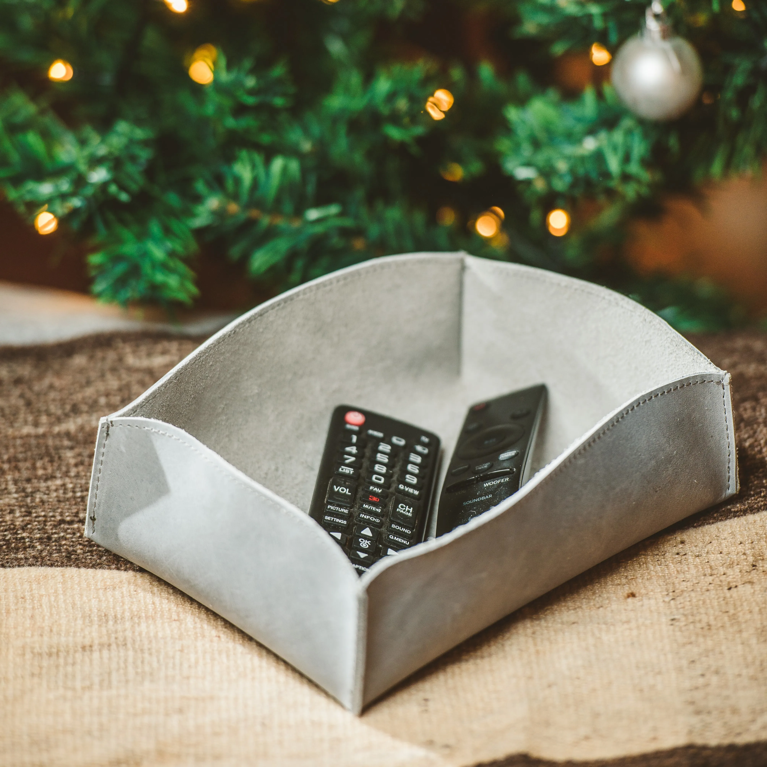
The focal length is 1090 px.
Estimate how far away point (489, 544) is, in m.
0.467
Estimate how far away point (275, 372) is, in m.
0.590
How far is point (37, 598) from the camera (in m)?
0.530
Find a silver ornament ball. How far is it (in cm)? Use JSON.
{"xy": [656, 71], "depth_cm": 65.2}
